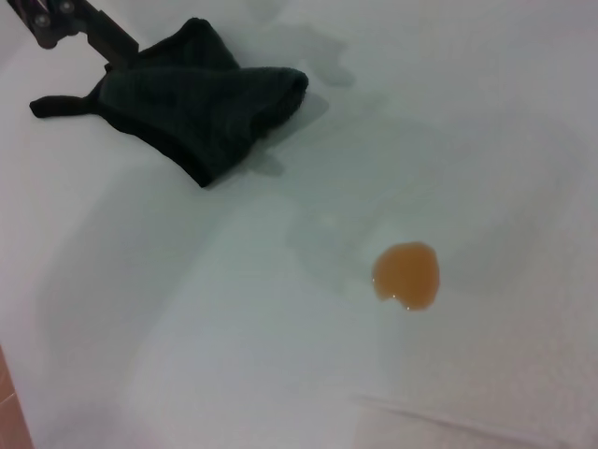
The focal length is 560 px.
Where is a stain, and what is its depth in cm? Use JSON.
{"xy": [405, 275], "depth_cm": 26.7}
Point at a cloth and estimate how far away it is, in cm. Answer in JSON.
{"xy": [183, 97], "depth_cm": 31.7}
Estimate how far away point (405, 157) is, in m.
0.296
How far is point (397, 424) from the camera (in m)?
0.239
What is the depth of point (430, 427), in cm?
23.5
